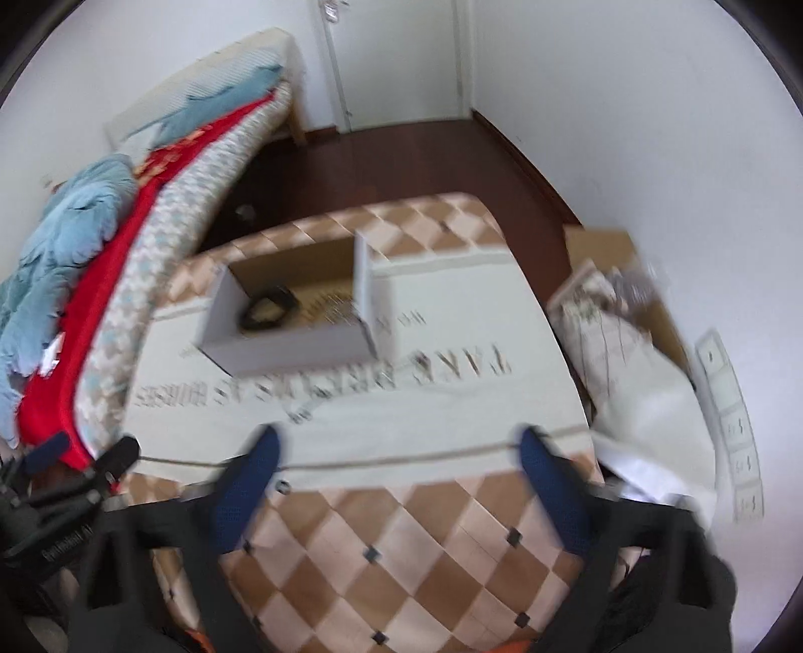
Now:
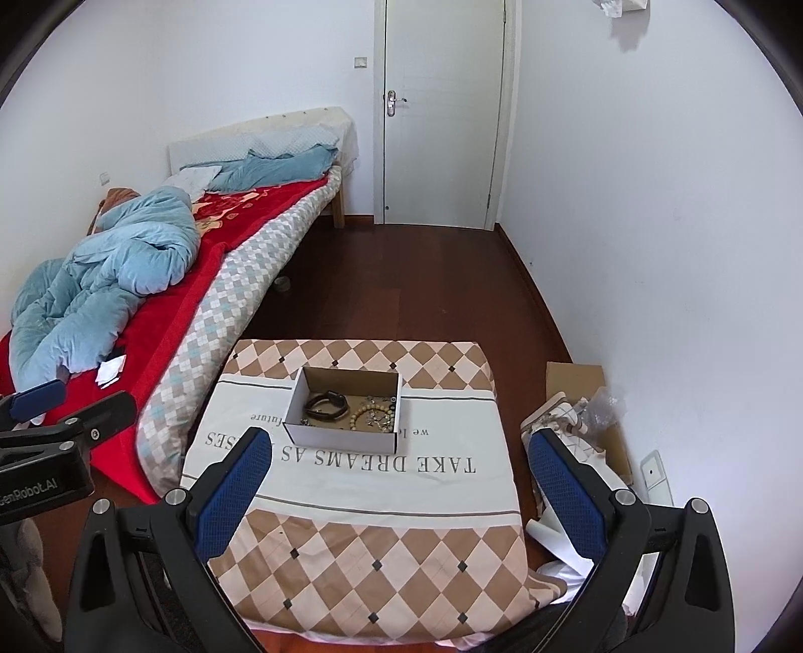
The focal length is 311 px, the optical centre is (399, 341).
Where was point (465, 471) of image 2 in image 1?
[494, 370]
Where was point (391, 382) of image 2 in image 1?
[349, 250]
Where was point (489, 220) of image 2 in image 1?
[464, 108]
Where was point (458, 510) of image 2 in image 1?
[494, 439]
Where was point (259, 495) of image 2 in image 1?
[194, 462]
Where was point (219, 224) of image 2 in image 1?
[162, 170]
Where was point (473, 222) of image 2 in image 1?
[447, 112]
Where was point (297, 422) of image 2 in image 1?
[225, 339]
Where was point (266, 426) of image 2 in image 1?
[196, 360]
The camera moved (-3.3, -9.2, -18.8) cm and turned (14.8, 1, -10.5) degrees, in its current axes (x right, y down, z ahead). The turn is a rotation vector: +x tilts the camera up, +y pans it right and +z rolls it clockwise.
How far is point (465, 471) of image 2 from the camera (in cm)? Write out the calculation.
In image 1: (494, 370)
Lens distortion: too large to triangulate
Depth ≈ 46.3 cm
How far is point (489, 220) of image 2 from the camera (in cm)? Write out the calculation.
In image 1: (464, 108)
Lens distortion: too large to triangulate
Depth ≈ 220.9 cm
